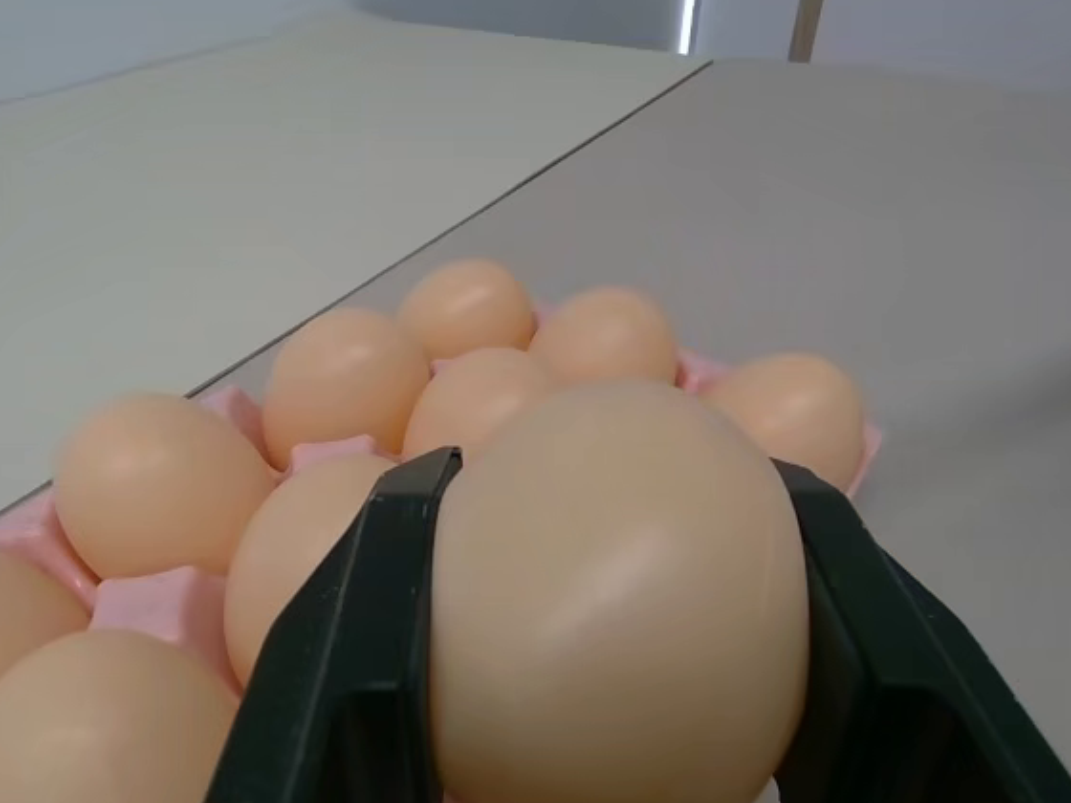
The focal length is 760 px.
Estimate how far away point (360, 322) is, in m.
0.178
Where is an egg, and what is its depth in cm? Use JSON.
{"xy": [614, 616], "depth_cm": 6.1}
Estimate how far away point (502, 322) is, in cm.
20.0
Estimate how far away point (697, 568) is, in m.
0.063
